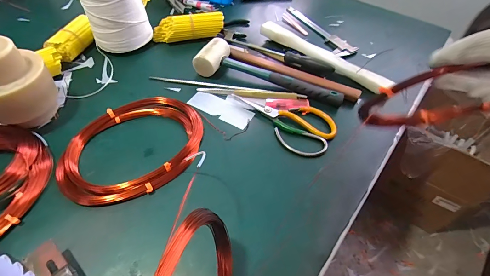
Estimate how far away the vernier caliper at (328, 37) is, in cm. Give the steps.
Edge pixels: (286, 9), (355, 52)
True size ≈ 19.5 cm
Apparent size = √((355 - 286)² + (52 - 9)²) = 81 px
Focal length ≈ 280 px
Distance = focal length × true size / apparent size = 280 × 19.5 / 81 = 67.4 cm
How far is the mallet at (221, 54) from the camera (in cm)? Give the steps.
Edge pixels: (192, 61), (343, 95)
True size ≈ 29.8 cm
Apparent size = √((343 - 192)² + (95 - 61)²) = 155 px
Distance = focal length × true size / apparent size = 280 × 29.8 / 155 = 53.8 cm
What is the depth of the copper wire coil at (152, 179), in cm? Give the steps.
Edge pixels: (55, 173), (204, 128)
True size ≈ 24.2 cm
Apparent size = √((204 - 55)² + (173 - 128)²) = 156 px
Distance = focal length × true size / apparent size = 280 × 24.2 / 156 = 43.4 cm
